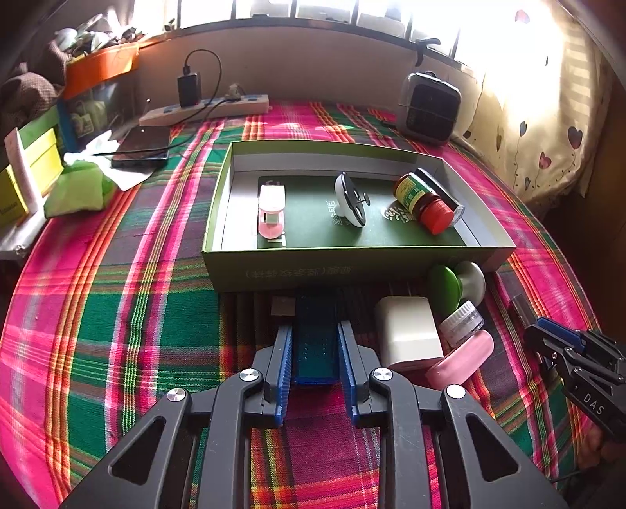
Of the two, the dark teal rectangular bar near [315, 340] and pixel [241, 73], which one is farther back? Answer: pixel [241, 73]
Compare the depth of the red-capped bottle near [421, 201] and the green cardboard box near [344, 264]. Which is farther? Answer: the red-capped bottle
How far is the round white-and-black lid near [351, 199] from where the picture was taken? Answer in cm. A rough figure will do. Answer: 17cm
